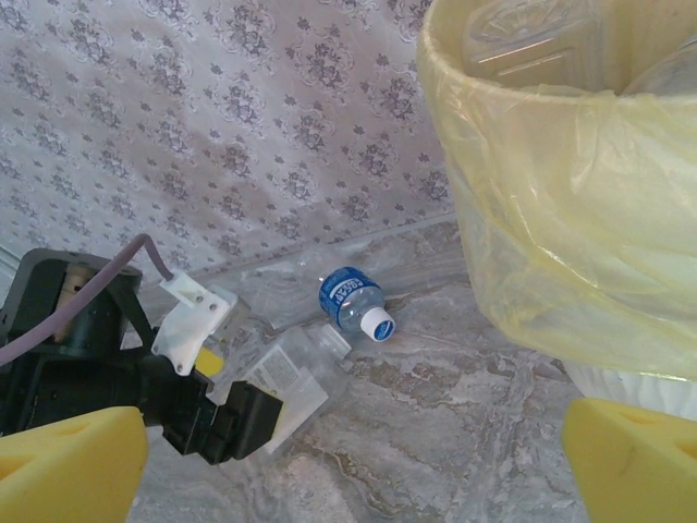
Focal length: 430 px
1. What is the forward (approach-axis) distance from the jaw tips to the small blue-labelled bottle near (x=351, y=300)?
Looks like 12.9 inches.
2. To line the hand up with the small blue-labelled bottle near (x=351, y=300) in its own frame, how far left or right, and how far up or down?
Go 0.1 inches to the right and 6.3 inches down.
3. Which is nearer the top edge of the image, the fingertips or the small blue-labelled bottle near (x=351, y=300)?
The small blue-labelled bottle near (x=351, y=300) is closer to the top edge than the fingertips.
